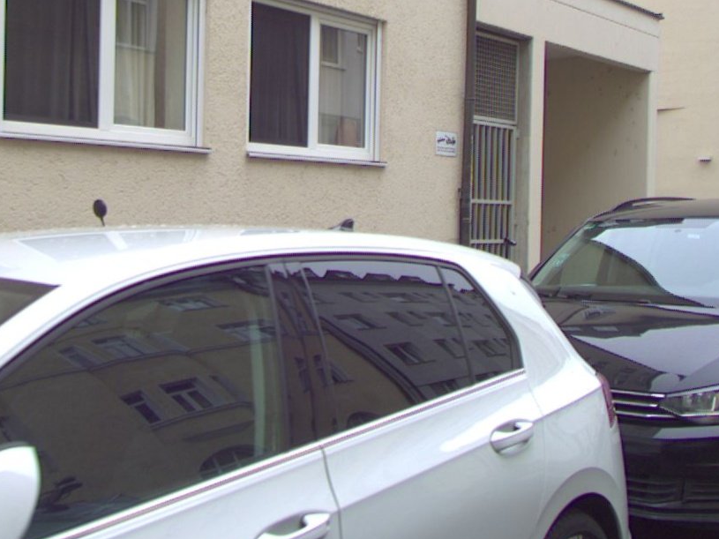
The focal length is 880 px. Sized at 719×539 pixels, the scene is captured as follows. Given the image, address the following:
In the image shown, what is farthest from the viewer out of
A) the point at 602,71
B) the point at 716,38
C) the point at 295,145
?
the point at 716,38

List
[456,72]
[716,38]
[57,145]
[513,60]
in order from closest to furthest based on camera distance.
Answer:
[57,145]
[456,72]
[513,60]
[716,38]

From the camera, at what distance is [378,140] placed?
852cm

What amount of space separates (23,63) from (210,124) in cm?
160

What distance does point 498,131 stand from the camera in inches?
414

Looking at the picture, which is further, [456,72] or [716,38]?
[716,38]

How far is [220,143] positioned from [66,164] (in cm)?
144

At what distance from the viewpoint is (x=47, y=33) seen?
586 cm

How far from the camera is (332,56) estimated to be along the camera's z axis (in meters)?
8.60

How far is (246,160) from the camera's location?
7077mm

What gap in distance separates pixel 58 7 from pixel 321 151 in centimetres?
283

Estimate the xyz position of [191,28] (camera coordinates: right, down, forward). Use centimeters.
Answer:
(-131, -182, 668)

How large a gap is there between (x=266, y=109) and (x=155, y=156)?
1403mm

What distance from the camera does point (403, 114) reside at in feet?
28.5

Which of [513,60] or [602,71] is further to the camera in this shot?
[602,71]

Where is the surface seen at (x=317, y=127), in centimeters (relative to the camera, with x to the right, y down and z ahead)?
(-42, -132, 845)

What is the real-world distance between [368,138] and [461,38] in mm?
1748

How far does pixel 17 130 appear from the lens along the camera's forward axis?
5475 millimetres

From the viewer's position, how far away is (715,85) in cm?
1835

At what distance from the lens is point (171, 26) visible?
22.9 feet

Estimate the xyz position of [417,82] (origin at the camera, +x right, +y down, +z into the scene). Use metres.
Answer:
(0.56, -1.79, 8.84)

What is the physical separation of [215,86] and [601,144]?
336 inches

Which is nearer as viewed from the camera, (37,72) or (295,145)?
(37,72)
